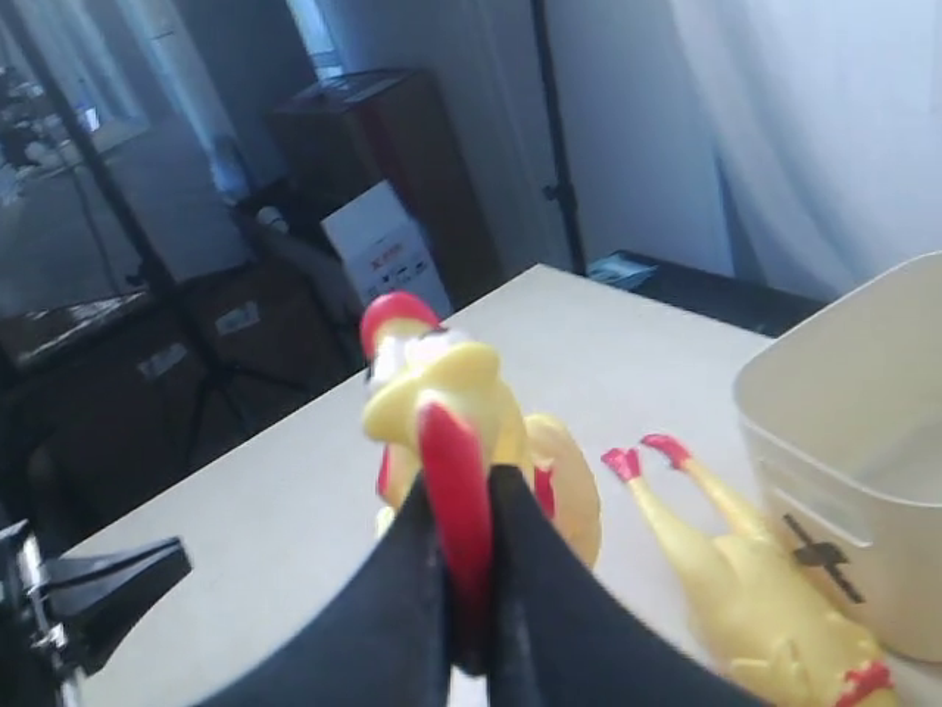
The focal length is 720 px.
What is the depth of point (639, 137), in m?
1.246
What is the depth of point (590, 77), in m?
1.271
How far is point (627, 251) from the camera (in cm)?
147.2
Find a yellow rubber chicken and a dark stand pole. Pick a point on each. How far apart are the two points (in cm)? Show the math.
Yellow rubber chicken: pixel (776, 637), depth: about 41.3 cm
Dark stand pole: pixel (561, 192), depth: about 109.4 cm
Gap across the image: about 37.6 cm
Depth gap = 109.4 - 41.3 = 68.1 cm
Total distance = sqrt(gap across the image^2 + depth gap^2) = sqrt(37.6^2 + 68.1^2) = 77.8 cm
